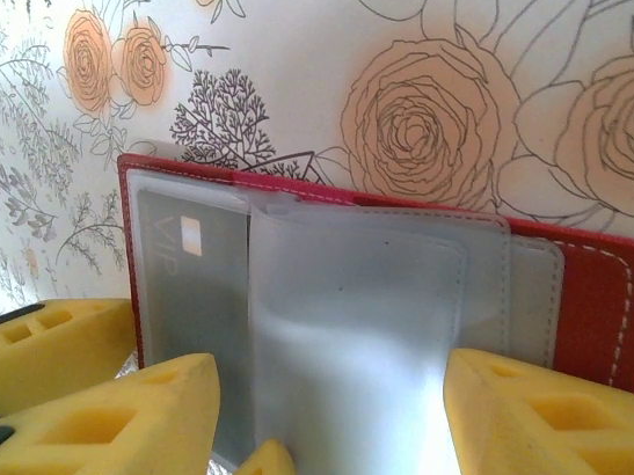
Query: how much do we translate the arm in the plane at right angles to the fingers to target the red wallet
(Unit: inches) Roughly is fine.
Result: right: 2 in, then up: 1 in
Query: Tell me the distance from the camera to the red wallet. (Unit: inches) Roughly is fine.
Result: 3 in
